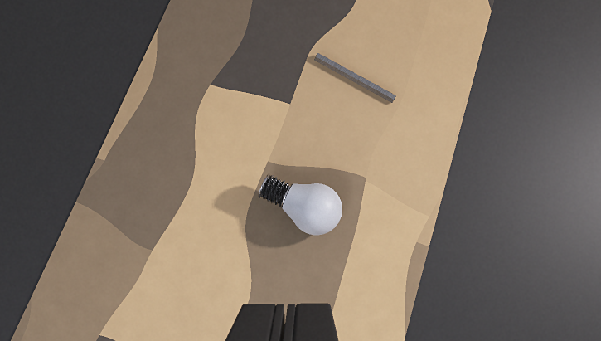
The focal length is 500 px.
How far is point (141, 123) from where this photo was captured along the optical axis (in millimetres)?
341

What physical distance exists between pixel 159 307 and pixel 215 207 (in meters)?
0.070

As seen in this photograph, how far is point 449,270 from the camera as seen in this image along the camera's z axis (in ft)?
1.051

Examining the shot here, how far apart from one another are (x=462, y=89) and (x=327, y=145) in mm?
106

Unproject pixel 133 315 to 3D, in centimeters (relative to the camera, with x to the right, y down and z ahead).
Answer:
(-10.2, 8.9, 31.0)

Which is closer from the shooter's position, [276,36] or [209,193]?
[209,193]

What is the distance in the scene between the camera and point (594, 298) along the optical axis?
0.317 meters

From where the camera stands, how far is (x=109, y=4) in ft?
1.195

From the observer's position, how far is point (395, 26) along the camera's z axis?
362mm

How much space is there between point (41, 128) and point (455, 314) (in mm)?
300

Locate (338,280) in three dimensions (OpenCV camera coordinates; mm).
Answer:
(24, 70, 316)

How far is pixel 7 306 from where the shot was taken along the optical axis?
1.023ft

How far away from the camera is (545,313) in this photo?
1.031ft

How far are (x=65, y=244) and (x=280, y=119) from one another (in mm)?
159

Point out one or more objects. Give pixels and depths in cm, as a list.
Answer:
- bulb (305, 204): 29.7 cm

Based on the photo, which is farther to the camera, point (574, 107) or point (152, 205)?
point (574, 107)

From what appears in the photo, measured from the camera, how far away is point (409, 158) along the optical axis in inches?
13.26
